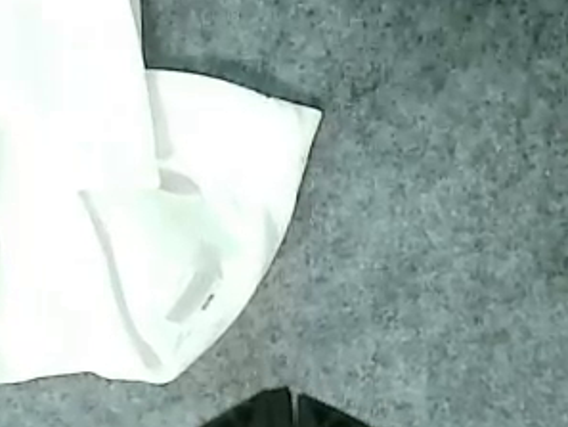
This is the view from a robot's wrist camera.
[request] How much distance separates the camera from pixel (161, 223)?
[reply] That's 0.203 meters.
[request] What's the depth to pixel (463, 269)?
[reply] Depth: 0.212 meters.
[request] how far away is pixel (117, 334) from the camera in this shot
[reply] About 0.199 meters.
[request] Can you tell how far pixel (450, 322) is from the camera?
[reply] 0.216 meters.
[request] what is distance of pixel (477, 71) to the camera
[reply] Pixel (477, 71) sits about 0.201 meters away.
